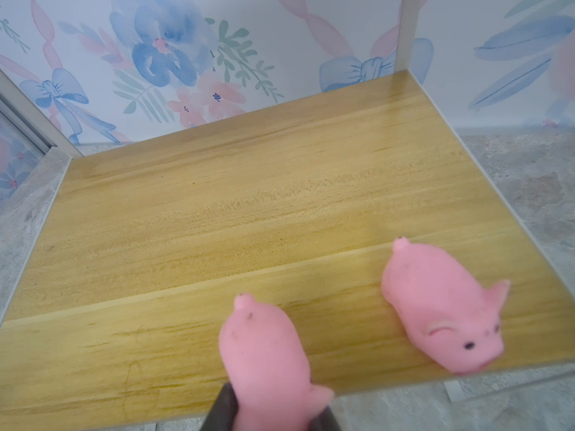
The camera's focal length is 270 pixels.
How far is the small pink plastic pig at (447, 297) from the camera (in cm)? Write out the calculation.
True size ≈ 3.3 cm
Edges: (422, 351), (462, 266)
Size in the image = √((462 − 422)² + (351 − 266)²) = 94 px
Distance from the camera = focal length × true size / size in the image = 270 × 3.3 / 94 = 9.5 cm
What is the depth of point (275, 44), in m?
0.374
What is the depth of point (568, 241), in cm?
27.9
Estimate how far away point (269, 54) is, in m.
0.385
